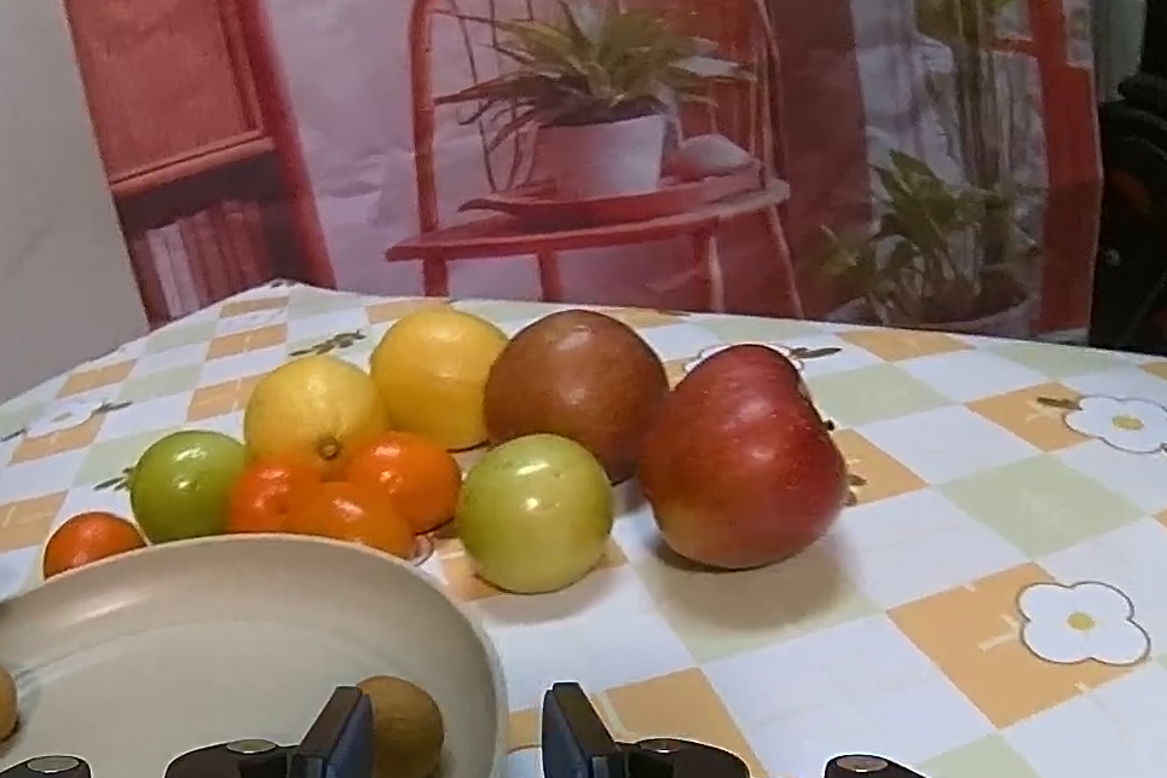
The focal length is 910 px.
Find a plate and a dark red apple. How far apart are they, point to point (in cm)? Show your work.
Plate: pixel (149, 655), depth ≈ 26.3 cm
Dark red apple: pixel (740, 470), depth ≈ 22.9 cm
Gap across the image ≈ 17.7 cm
Depth gap = 26.3 − 22.9 = 3.4 cm
Total distance = √(gap across the image² + depth gap²) = √(17.7² + 3.4²) = 18.0 cm
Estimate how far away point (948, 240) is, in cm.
99.1
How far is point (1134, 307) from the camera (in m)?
1.01
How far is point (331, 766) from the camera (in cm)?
10.4
